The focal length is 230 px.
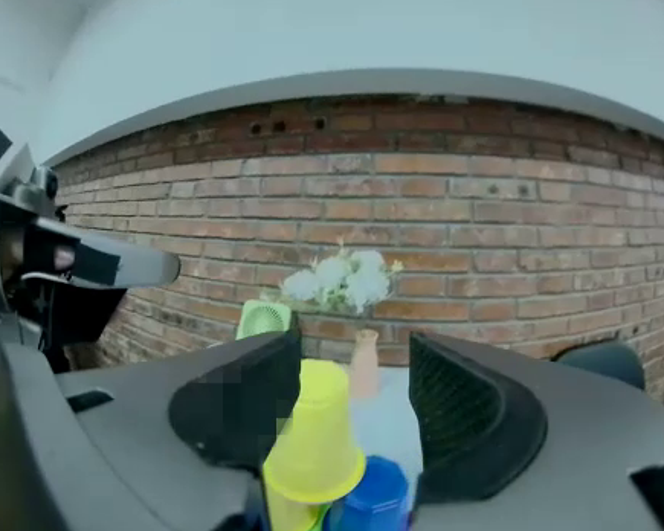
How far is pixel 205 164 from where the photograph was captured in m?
0.632

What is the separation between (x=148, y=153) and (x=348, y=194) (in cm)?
79.2

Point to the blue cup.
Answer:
(370, 508)

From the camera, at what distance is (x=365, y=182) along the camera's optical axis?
1.738 ft

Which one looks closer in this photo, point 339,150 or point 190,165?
point 339,150

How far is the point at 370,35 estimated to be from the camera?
1.140 feet

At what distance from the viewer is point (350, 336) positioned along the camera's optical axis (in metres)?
0.571

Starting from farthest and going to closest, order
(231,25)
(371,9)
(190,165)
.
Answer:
(190,165)
(231,25)
(371,9)

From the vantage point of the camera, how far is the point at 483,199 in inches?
18.42

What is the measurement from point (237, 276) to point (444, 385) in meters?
0.622

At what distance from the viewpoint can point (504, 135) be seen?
431 mm

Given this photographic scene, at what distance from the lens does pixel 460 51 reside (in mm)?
309

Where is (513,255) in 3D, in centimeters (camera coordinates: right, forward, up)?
(43.6, 46.4, 0.9)

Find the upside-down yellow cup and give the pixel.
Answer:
(310, 432)

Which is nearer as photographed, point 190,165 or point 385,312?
point 385,312

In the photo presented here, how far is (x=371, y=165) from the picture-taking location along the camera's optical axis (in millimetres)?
522

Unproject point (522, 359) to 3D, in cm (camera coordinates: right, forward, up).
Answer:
(7.0, 7.0, -3.9)

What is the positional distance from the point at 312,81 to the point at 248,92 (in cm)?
17.7

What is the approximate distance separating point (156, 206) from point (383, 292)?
0.800 metres
